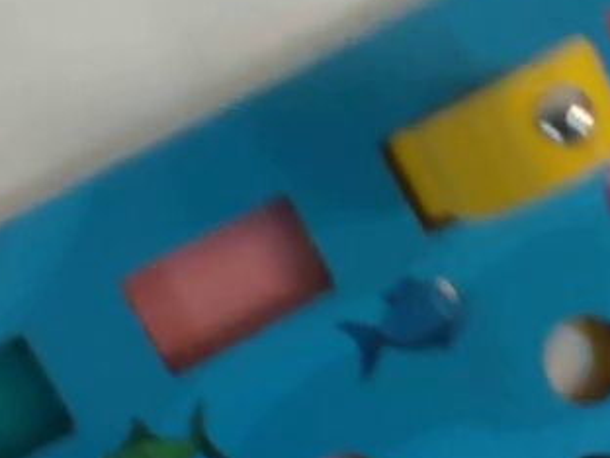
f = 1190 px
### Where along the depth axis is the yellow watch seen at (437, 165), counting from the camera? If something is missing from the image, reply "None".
None

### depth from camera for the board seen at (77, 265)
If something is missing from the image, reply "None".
Maybe 17.0 centimeters.

